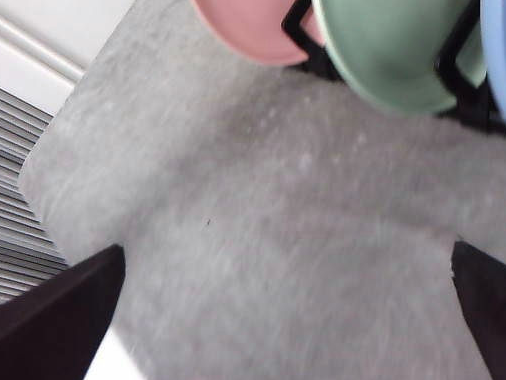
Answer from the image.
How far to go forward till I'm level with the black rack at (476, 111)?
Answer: 22.3 centimeters
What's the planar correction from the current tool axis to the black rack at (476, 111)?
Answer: right by 14.1 centimeters, then down by 2.4 centimeters
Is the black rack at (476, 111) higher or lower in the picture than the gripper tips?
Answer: higher
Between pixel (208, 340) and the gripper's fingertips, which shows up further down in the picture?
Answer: pixel (208, 340)
